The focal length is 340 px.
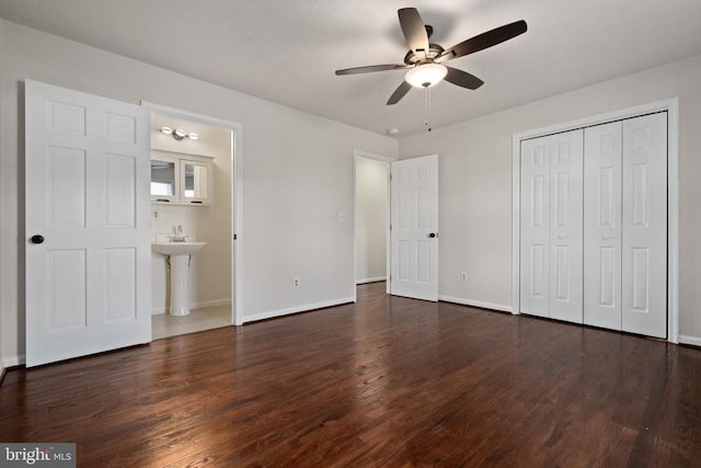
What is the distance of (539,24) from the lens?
2.53 metres

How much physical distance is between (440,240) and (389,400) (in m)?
3.30

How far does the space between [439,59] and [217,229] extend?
146 inches

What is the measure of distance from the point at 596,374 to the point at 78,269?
161 inches

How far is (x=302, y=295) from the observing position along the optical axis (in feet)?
14.6

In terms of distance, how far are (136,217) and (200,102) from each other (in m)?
1.36

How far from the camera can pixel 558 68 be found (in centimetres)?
322

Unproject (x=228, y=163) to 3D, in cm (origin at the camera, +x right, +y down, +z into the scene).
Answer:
(-176, -101, 491)

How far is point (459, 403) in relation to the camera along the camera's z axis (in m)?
2.07

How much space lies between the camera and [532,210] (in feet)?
13.6

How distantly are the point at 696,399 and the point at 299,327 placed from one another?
10.4 ft

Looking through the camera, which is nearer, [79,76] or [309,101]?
[79,76]

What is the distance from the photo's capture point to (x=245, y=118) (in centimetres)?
388

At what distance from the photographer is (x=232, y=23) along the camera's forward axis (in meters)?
2.54

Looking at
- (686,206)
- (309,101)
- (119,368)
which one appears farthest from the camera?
(309,101)

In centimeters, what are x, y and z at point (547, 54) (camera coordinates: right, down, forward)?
(170, -156, 295)

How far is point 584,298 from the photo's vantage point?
12.3ft

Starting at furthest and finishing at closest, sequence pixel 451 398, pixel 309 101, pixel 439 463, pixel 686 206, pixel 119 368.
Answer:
pixel 309 101, pixel 686 206, pixel 119 368, pixel 451 398, pixel 439 463

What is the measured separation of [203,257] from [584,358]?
178 inches

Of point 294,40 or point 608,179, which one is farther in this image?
point 608,179

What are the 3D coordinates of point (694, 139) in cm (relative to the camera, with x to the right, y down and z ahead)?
(311, -85, 307)

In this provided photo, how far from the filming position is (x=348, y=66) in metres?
3.18

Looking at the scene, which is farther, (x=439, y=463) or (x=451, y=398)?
(x=451, y=398)
